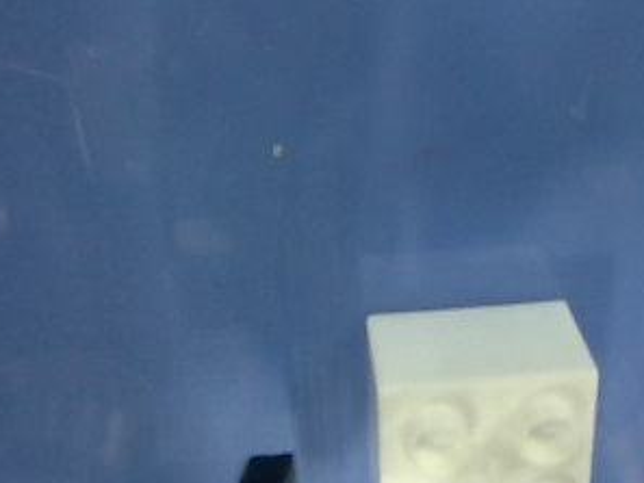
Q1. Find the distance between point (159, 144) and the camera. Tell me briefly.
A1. Point (159, 144) sits 14.4 centimetres from the camera.

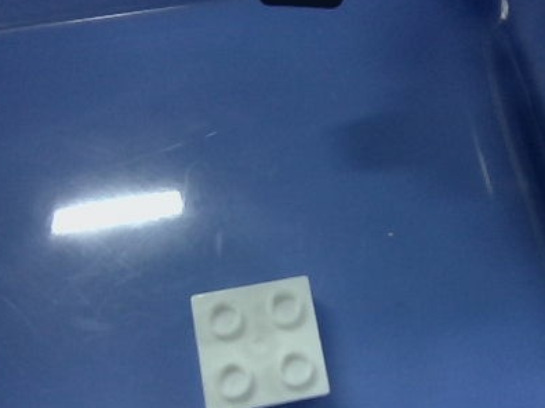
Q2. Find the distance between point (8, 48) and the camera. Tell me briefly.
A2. Point (8, 48) sits 21.7 centimetres from the camera.

